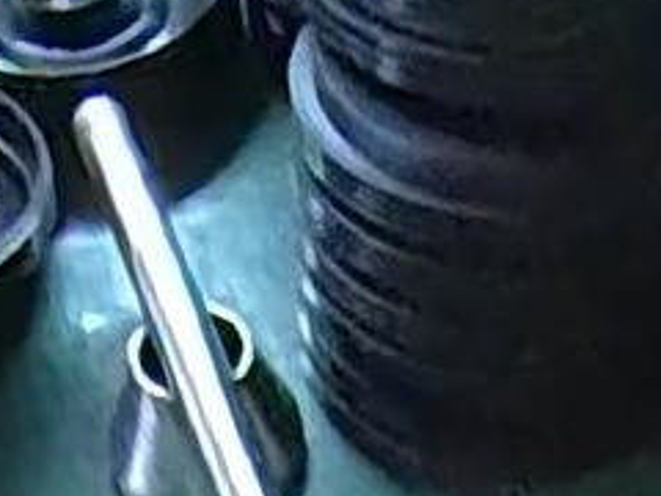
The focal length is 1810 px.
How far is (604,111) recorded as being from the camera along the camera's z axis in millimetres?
507

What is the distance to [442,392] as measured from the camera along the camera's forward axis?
558 mm

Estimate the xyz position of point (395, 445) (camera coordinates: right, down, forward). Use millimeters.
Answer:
(20, 62, 568)

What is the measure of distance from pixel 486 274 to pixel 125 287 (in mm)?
148

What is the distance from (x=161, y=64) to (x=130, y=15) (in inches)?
0.93

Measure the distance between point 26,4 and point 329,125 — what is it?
191mm

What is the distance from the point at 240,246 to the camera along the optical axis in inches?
25.20

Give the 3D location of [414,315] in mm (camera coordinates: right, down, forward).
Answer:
(25, 20, 545)

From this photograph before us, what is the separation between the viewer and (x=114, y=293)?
62.6 centimetres

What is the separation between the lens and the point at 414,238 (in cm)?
53.9

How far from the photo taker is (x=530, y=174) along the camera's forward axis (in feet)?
1.699

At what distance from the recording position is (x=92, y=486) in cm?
59.2

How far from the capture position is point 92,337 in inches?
24.58

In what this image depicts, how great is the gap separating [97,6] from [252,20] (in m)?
0.059

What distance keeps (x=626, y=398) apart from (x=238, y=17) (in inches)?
8.68

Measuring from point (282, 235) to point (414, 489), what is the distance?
0.113 meters

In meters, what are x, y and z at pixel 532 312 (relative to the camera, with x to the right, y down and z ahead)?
(0.061, 0.019, 0.543)

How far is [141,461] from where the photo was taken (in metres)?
0.578
